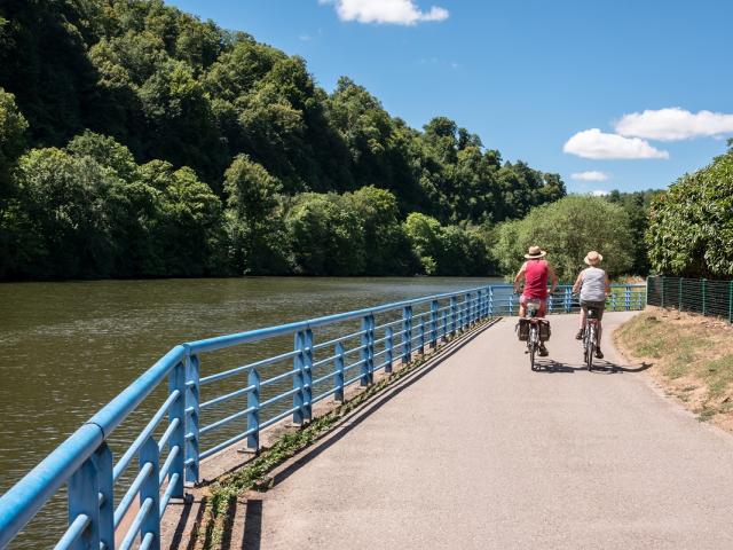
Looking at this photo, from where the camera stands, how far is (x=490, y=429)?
8109mm

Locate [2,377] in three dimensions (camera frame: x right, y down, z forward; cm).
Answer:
(-799, 225, 1720)

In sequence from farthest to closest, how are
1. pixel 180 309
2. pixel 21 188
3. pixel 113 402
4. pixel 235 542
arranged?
pixel 21 188
pixel 180 309
pixel 235 542
pixel 113 402

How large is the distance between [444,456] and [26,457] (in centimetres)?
656

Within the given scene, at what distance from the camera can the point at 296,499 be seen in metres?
5.55

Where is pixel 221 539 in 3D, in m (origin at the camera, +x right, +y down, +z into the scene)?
(-0.86, 1.57, 4.65)

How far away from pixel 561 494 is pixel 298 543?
2.11m

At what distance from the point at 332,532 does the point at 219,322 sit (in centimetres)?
2624

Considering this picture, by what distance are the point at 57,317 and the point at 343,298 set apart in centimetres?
2260

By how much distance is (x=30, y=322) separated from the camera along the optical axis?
92.7 ft

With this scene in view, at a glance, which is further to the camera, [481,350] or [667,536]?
[481,350]

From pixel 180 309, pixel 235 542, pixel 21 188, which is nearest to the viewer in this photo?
pixel 235 542

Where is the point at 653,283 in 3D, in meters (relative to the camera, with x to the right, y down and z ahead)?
(10.59, 0.32, 28.89)

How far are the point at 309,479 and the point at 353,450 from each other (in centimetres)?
102

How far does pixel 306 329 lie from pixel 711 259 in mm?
15142

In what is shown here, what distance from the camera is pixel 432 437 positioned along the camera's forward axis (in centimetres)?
769

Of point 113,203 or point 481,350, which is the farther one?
point 113,203

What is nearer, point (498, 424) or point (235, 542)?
point (235, 542)

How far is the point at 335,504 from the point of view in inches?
213

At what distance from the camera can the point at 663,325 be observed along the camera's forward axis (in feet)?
60.1

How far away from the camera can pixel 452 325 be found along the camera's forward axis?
19656 millimetres

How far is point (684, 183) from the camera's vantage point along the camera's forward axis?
81.2 ft

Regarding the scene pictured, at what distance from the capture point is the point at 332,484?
5926 millimetres
